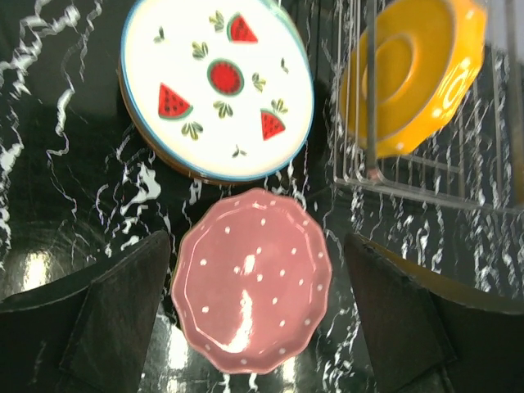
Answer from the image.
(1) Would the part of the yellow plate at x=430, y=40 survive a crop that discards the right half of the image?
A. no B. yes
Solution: A
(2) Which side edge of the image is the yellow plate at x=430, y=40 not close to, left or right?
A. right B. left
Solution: B
